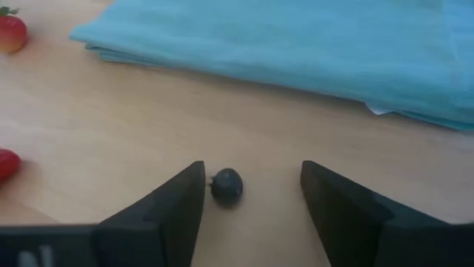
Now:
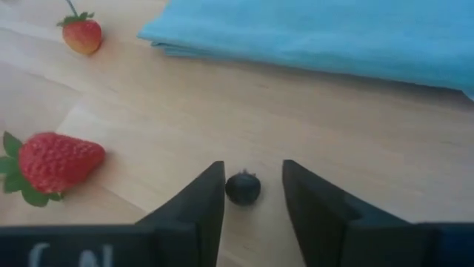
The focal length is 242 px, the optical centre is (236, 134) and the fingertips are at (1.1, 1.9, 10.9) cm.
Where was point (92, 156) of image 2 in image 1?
[3, 164]
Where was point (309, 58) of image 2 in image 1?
[242, 68]
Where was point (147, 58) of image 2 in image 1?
[78, 62]
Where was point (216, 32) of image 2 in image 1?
[154, 39]
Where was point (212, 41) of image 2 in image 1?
[151, 48]
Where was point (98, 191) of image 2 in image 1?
[9, 205]
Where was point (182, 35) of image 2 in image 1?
[120, 40]
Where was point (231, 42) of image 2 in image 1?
[169, 50]
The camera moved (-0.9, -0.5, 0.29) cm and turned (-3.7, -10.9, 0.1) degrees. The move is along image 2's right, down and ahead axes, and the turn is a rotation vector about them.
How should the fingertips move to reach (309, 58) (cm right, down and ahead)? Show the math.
Match in image 1: (242, 68)
Lens distortion: small
Without the rotation = (242, 68) rotated by (3.7, 10.9, -0.1) degrees = (289, 49)
Parallax in x = 289 - 309 = -20 px
Pixels from centre = 289 - 236 = 53 px
Depth = (focal length · move right - pixels from centre · move ahead) / parallax = (242 · (-0.9) - 53 · 0.29) / (-20) = (-217.8 - 15.37) / (-20) = -233.17 / (-20) = 11.7 cm
Right of the camera = (x - centre x) · depth / focal length = (309 - 236) · 11.7 / 242 = 3.5 cm
Down from the camera = (y - centre y) · depth / focal length = (58 - 134) · 11.7 / 242 = -3.7 cm
From the fingertips = (right, down, depth) - fingertips = (3.5, -3.7, 11.7) - (1.1, 1.9, 10.9) = (2.4, -5.6, 0.8) cm
Would the fingertips close on that exact spot? no
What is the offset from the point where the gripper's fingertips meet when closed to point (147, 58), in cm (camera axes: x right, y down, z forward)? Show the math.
Match in image 1: (78, 62)
Lens distortion: small
Without the rotation = (78, 62) rotated by (3.7, 10.9, -0.1) degrees = (135, 53)
Parallax in x = 135 - 147 = -12 px
Pixels from centre = 135 - 236 = -101 px
Depth = (focal length · move right - pixels from centre · move ahead) / parallax = (242 · (-0.9) - (-101) · 0.29) / (-12) = (-217.8 - (-29.29)) / (-12) = -188.51 / (-12) = 15.7 cm
Right of the camera = (x - centre x) · depth / focal length = (147 - 236) · 15.7 / 242 = -5.8 cm
Down from the camera = (y - centre y) · depth / focal length = (58 - 134) · 15.7 / 242 = -4.9 cm
From the fingertips = (right, down, depth) - fingertips = (-5.8, -4.9, 15.7) - (1.1, 1.9, 10.9) = (-6.9, -6.8, 4.8) cm
Would the fingertips close on that exact spot? no
